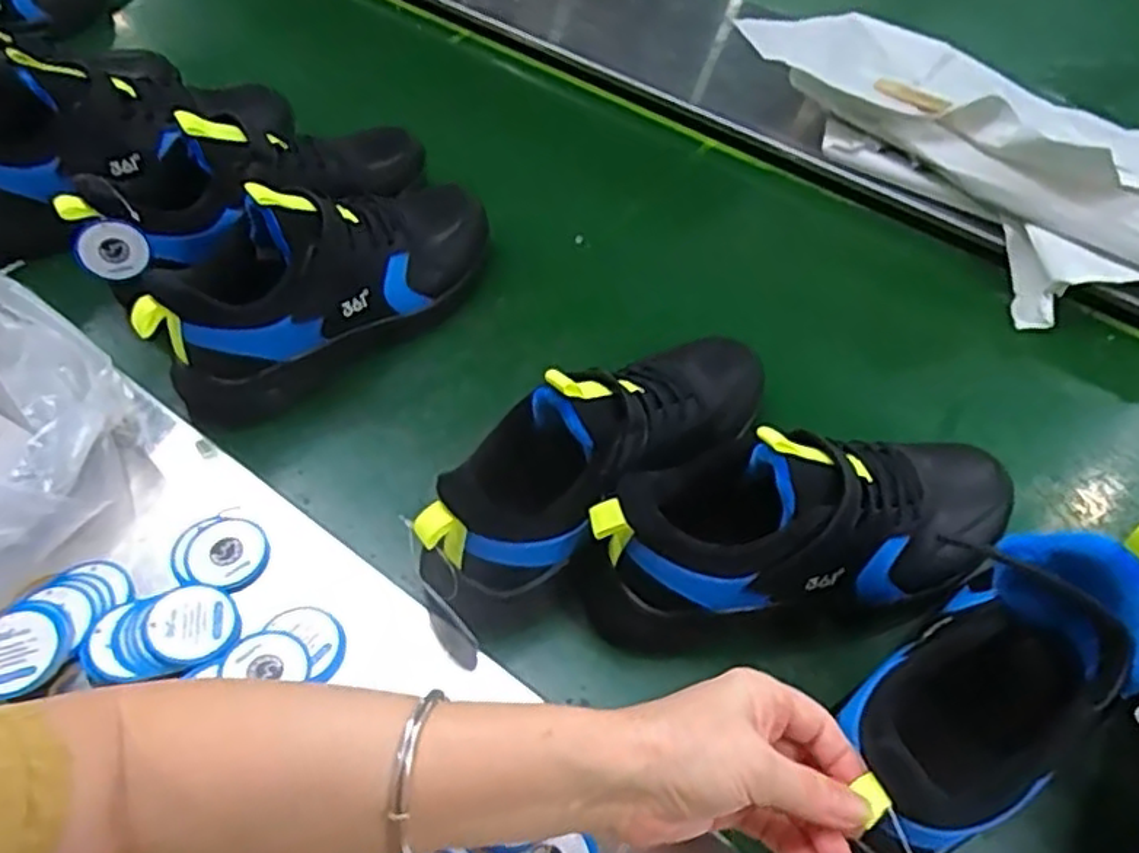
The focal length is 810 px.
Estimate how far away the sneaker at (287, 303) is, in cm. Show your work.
Edge pixels: (173, 388), (484, 206)
Actual size across the line of sight ~ 27.8 cm
Size in the image = sqrt((484 - 173)**2 + (388 - 206)**2) = 360 px
Depth = focal length * actual size / size in the image = 810 * 27.8 / 360 = 62.5 cm
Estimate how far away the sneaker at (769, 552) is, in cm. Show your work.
Edge pixels: (585, 560), (1013, 482)
Actual size across the line of sight ~ 26.3 cm
Size in the image = sqrt((1013 - 585)**2 + (560 - 482)**2) = 435 px
Depth = focal length * actual size / size in the image = 810 * 26.3 / 435 = 49.0 cm
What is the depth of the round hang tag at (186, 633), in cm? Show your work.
Edge pixels: (148, 647), (235, 604)
Actual size across the line of sight ~ 5.6 cm
Size in the image = sqrt((235 - 148)**2 + (647 - 604)**2) = 97 px
Depth = focal length * actual size / size in the image = 810 * 5.6 / 97 = 46.8 cm
